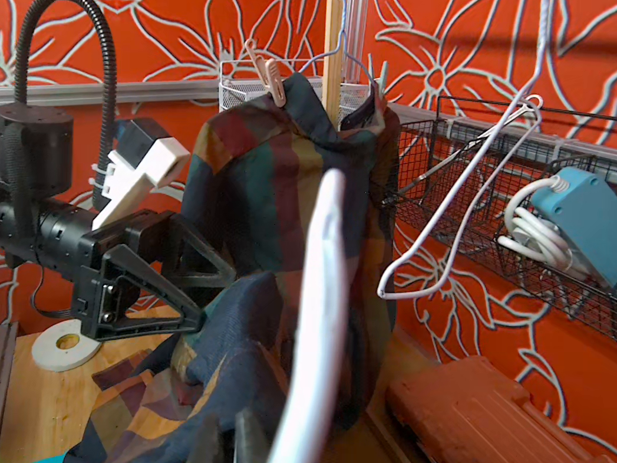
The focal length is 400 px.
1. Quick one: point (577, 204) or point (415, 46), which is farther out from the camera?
point (415, 46)
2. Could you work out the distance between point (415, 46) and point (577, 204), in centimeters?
43.6 cm
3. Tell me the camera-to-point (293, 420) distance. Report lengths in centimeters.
7.9 cm
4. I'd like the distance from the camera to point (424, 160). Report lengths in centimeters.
74.4 cm
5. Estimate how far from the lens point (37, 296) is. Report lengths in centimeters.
71.7 cm
